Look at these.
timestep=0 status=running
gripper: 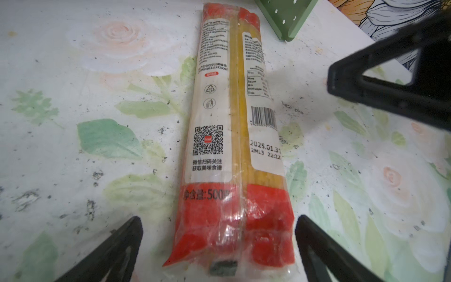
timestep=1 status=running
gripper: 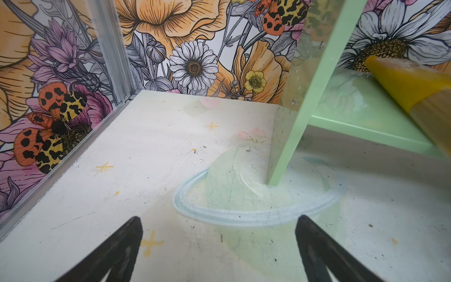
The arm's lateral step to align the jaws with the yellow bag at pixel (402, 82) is 21.9 cm to the right.
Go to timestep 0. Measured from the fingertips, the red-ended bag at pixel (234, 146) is 5.2 cm away.
